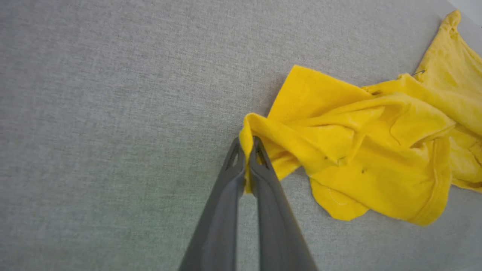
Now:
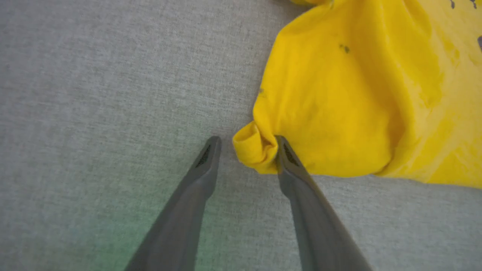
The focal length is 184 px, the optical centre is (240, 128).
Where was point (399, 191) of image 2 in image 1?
[327, 41]
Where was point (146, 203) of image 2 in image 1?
[155, 17]
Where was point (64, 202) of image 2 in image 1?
[94, 10]
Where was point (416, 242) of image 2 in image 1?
[342, 73]
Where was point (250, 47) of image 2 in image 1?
out of view
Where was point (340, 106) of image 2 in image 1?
out of view
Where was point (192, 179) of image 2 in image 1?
on the gripper
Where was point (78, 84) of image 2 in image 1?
out of view
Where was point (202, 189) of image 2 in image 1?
on the gripper
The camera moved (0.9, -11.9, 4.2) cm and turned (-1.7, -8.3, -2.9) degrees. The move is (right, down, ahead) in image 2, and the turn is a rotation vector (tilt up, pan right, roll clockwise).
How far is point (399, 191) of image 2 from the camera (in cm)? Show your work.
Match in image 1: (327, 41)
Lens distortion: too large to triangulate
Depth by eye: about 10.9 cm
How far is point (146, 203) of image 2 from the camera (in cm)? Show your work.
Match in image 1: (155, 17)
Lens distortion: small
Without the rotation = (155, 17) rotated by (1.7, 8.3, 2.9) degrees = (190, 12)
Shift in y = 12 - 203 = -191 px
Pixels from centre = 12 - 128 = -116 px
Depth = (focal length * move down - pixels from centre * move ahead) / shift = (184 * (-11.9) - (-116) * 4.2) / (-191) = (-2189.6 - (-487.2)) / (-191) = -1702.4 / (-191) = 8.9 cm
